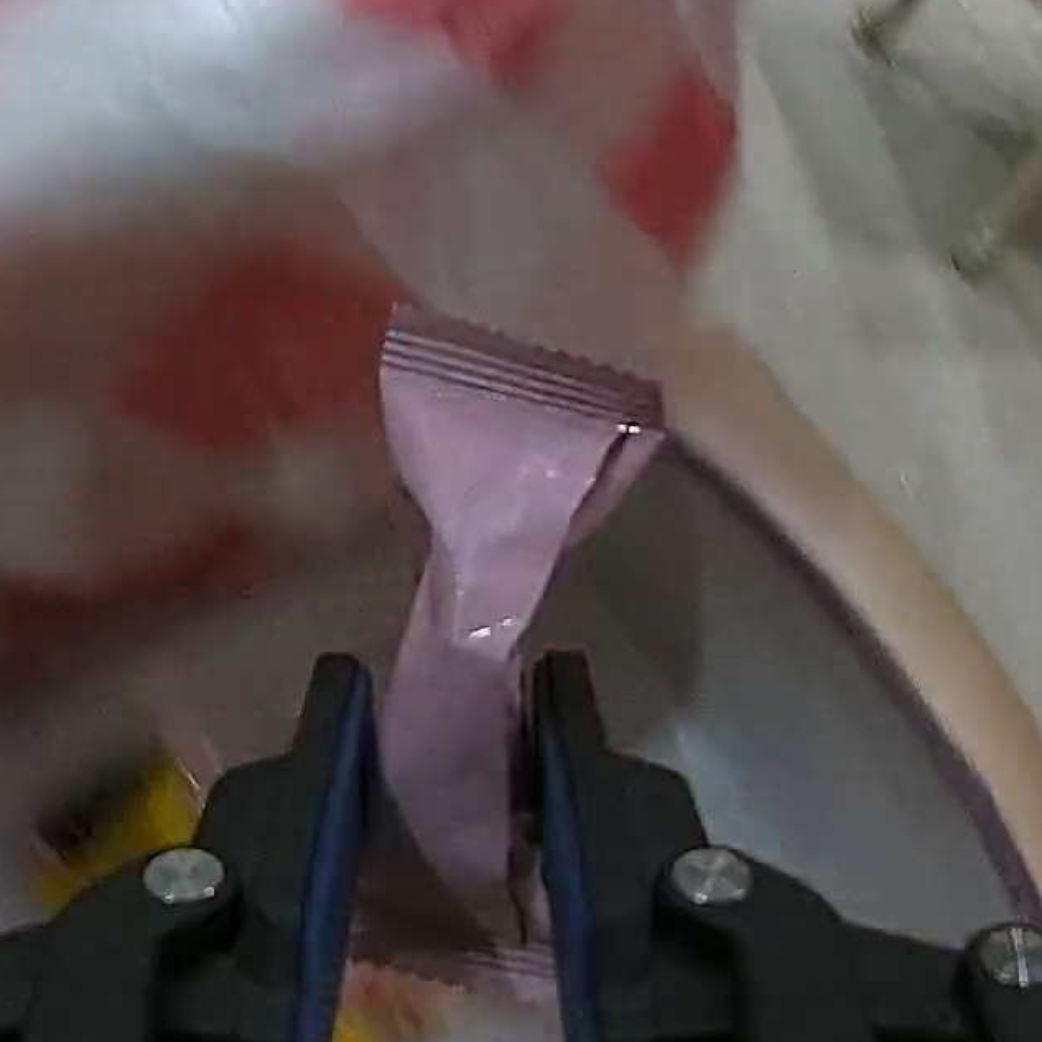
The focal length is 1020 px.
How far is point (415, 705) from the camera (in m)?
0.110
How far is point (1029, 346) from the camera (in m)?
1.207
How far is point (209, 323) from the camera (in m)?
0.190
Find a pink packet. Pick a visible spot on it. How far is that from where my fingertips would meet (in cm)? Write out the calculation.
Where the fingertips would meet: pixel (461, 709), depth: about 12.9 cm
Pink packet: pixel (516, 445), depth: about 12.3 cm
Ahead = object depth - fingertip depth = 12.3 - 12.9 = -0.6 cm
Right of the fingertips: about 0.7 cm
Down from the fingertips: about -3.5 cm
Total distance = sqrt(ahead^2 + right^2 + down^2) = sqrt((-0.6)^2 + 0.7^2 + (-3.5)^2) = 3.6 cm
